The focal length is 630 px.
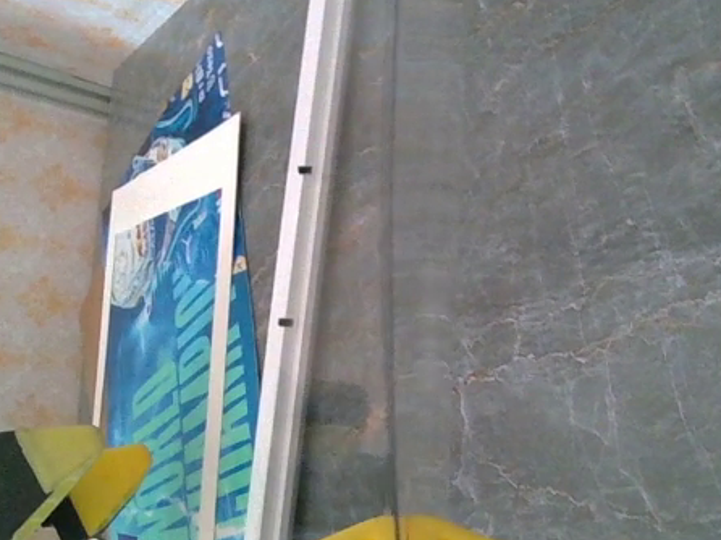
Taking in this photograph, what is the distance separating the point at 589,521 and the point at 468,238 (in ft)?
0.41

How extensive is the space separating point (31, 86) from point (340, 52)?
58.7 cm

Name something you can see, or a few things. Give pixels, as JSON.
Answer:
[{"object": "clear thin pane", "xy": [371, 251]}]

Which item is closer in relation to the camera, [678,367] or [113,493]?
[678,367]

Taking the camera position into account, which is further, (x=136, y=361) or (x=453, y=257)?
(x=136, y=361)

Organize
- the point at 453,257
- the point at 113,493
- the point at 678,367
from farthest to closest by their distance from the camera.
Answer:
the point at 113,493 → the point at 453,257 → the point at 678,367

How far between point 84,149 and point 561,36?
0.73 metres

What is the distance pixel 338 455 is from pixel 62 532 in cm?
21.1

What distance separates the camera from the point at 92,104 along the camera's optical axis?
83.0cm

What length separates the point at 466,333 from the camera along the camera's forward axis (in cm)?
26.6

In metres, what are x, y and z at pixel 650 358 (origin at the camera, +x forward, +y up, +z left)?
(0.198, -0.029, -0.095)

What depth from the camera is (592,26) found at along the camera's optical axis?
9.33 inches

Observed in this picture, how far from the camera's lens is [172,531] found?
0.48 meters

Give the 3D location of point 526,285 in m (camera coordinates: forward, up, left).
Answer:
(0.244, -0.006, -0.065)

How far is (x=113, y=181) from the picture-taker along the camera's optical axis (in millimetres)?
724

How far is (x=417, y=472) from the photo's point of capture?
27.5 centimetres

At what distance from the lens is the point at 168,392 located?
515 mm

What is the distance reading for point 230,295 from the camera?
0.45 meters
